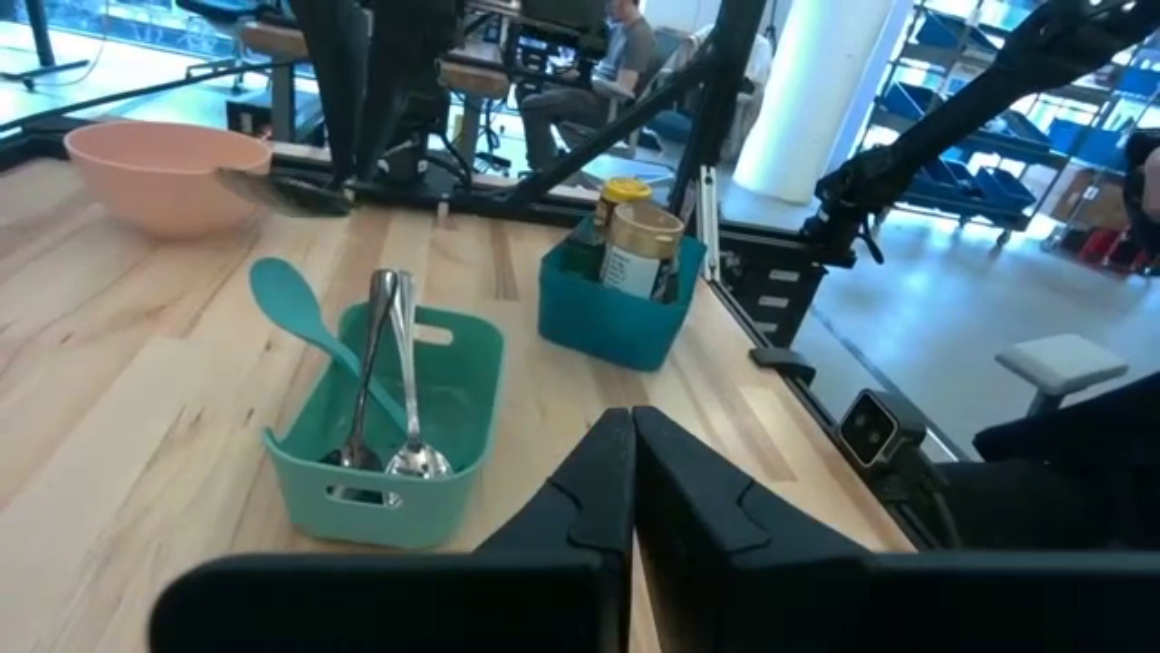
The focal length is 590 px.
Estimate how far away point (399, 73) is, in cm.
23.4
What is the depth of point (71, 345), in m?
0.372
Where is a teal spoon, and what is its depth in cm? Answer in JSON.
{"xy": [283, 296], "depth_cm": 36.0}
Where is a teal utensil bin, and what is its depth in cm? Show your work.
Location: (606, 323)
Endpoints: (541, 270), (687, 310)
Apparent size = √((687 - 541)² + (310 - 270)²) = 151 px
Real size ≈ 11.9 cm
Depth = focal length · real size / apparent size = 590 · 11.9 / 151 = 46.5 cm
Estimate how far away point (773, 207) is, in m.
3.821
